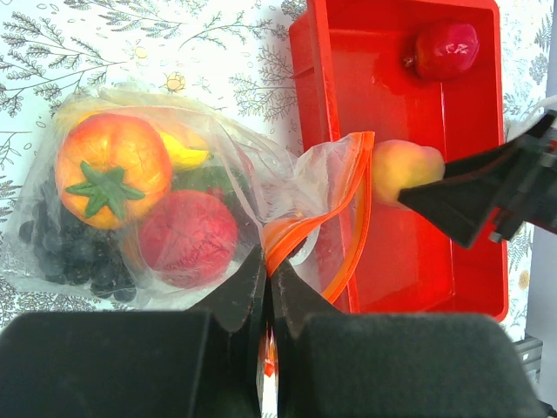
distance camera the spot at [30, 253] ~0.265 m
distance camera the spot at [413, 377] ~0.029 m
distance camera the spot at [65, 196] ~0.224 m
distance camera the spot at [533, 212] ~0.263 m
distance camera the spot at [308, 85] ~0.353 m
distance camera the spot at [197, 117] ~0.321 m
